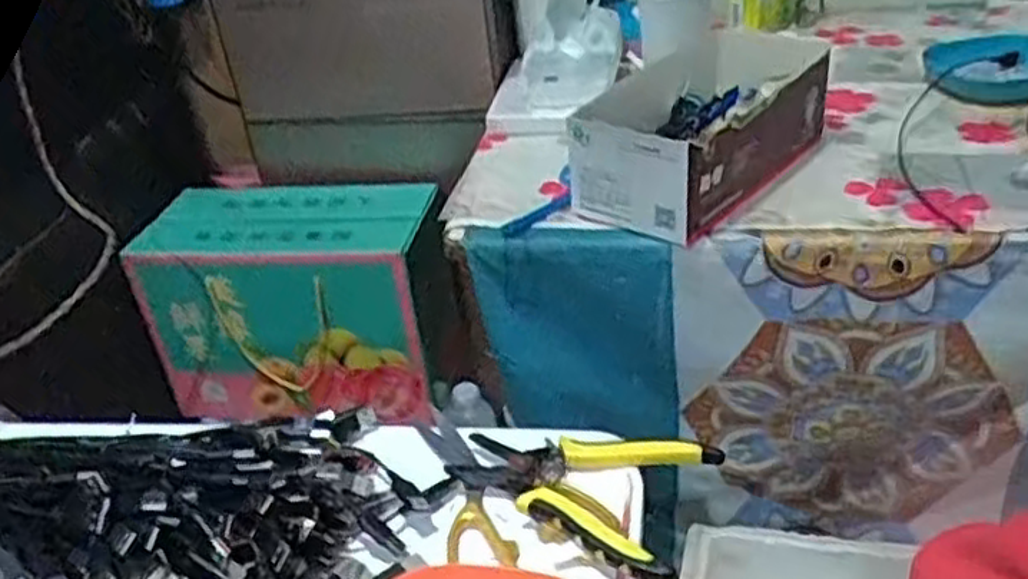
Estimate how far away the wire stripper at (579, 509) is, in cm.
57.6
